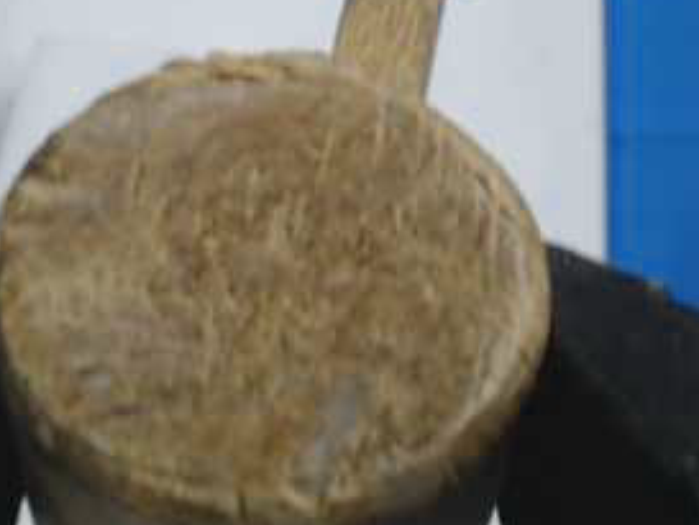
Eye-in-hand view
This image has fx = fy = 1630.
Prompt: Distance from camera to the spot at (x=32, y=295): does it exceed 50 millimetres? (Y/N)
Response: Y.

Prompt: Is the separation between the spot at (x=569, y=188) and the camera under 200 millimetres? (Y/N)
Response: N.

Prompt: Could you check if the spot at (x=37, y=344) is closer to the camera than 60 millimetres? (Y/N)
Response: N.

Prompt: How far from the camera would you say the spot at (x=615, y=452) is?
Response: Somewhere near 109 millimetres.

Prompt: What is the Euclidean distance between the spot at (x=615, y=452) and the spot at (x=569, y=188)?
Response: About 284 millimetres, straight-line.

